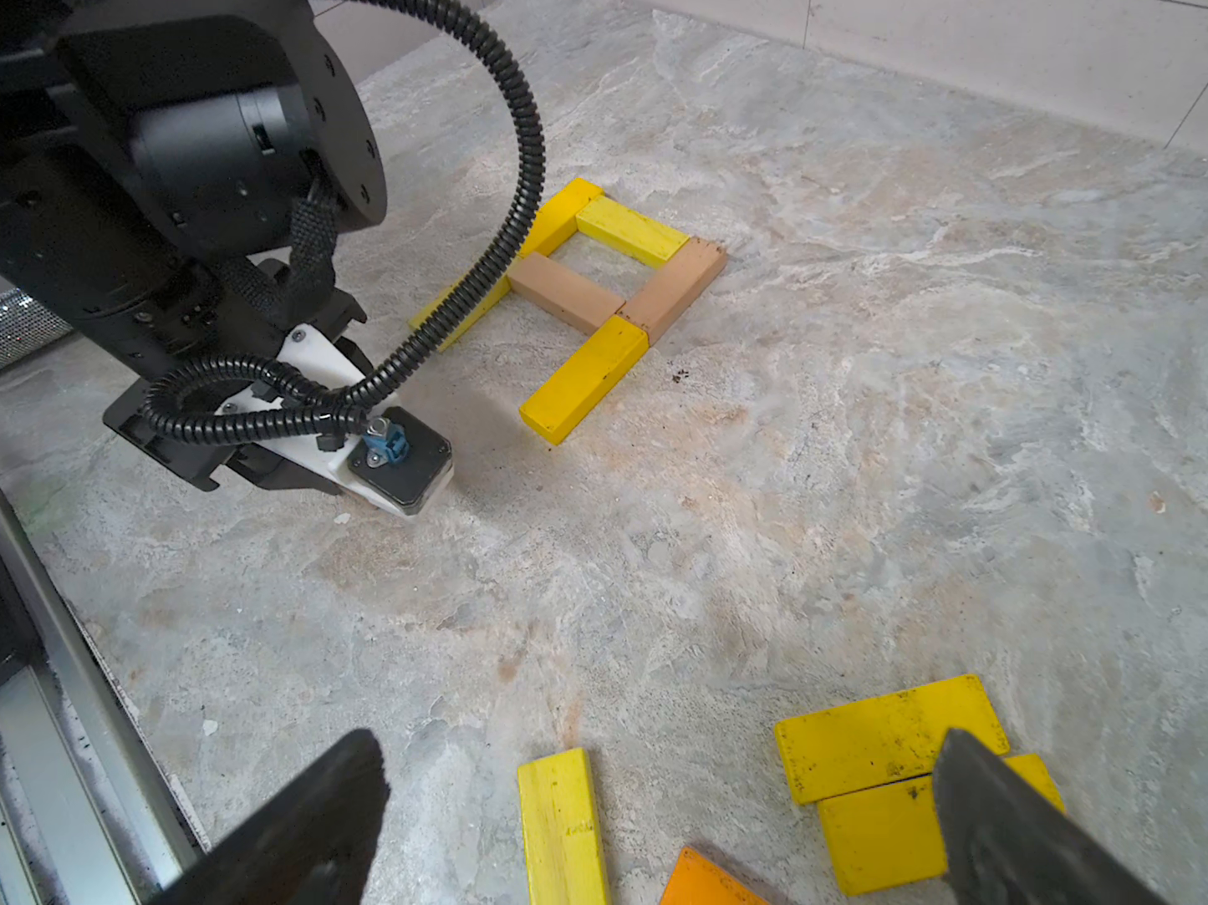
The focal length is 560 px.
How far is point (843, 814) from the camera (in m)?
0.226
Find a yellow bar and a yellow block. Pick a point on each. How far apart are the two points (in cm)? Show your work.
Yellow bar: pixel (553, 781), depth ≈ 23.9 cm
Yellow block: pixel (870, 743), depth ≈ 23.5 cm
Offset across the image ≈ 13.5 cm
Depth offset = 23.9 - 23.5 = 0.4 cm
Straight-line distance = √(offset across the image² + depth offset²) = √(13.5² + 0.4²) = 13.5 cm
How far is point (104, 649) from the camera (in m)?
0.302
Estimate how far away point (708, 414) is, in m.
0.346
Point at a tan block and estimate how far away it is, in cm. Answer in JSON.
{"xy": [681, 280], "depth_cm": 39.2}
